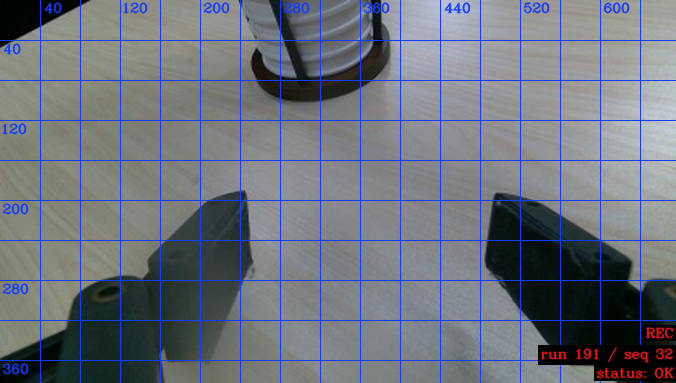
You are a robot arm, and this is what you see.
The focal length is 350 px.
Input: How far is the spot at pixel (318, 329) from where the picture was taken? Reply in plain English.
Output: From where the picture was taken, the spot at pixel (318, 329) is about 0.145 m away.
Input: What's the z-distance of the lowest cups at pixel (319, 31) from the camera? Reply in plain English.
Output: The camera sees the lowest cups at pixel (319, 31) at a depth of 0.213 m.
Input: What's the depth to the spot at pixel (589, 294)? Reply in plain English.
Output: The photo places the spot at pixel (589, 294) at a depth of 0.065 m.
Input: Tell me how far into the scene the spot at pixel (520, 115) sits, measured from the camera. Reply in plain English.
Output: Looking through the camera, the spot at pixel (520, 115) is about 0.199 m away.
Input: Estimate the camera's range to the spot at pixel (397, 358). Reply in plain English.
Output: From the viewpoint of this photo, the spot at pixel (397, 358) is 0.133 m away.
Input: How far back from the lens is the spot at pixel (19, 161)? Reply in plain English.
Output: Relative to the camera, the spot at pixel (19, 161) sits at a depth of 0.257 m.
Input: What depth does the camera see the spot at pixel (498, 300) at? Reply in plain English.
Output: The photo places the spot at pixel (498, 300) at a depth of 0.140 m.
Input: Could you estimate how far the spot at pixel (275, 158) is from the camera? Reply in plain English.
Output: The spot at pixel (275, 158) lies at roughly 0.212 m from the camera.
